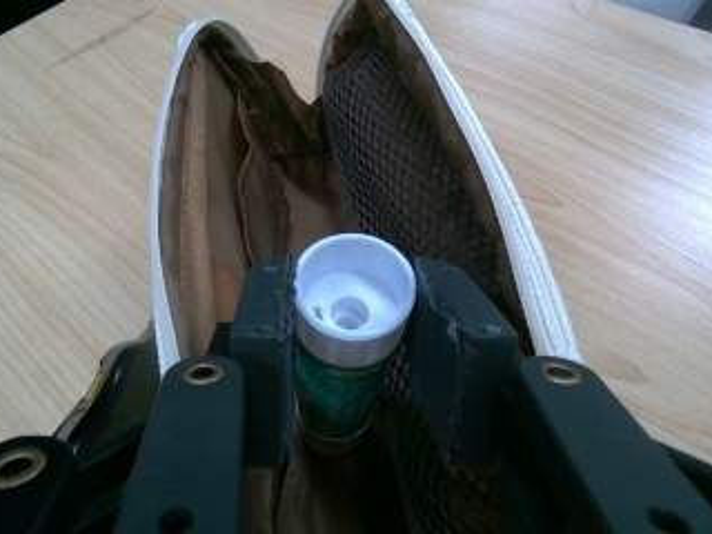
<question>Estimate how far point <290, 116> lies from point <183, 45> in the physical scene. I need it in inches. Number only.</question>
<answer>3.4</answer>
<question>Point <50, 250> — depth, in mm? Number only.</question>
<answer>240</answer>
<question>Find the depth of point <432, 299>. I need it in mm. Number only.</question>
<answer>87</answer>
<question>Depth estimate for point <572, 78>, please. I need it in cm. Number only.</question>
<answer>30.6</answer>
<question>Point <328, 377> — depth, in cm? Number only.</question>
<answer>9.6</answer>
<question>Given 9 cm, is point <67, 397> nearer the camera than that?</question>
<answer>No.</answer>
